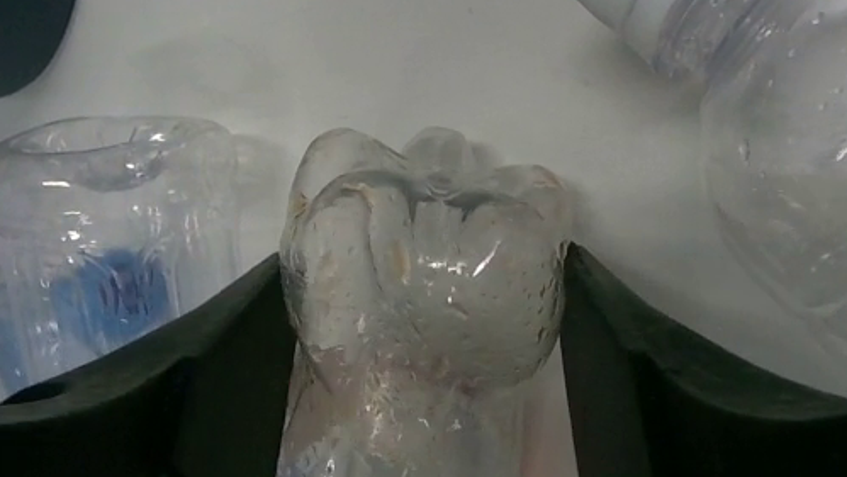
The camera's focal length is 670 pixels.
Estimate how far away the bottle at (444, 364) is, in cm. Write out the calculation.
Physical size: about 4.6 cm
Edge pixels: (299, 350), (534, 374)
Size in the image = sqrt((534 - 299)^2 + (374 - 350)^2) = 236 px
Depth = focal length * physical size / size in the image = 670 * 4.6 / 236 = 13.1 cm
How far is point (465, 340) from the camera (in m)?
0.12
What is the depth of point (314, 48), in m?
0.20
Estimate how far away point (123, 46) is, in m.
0.24
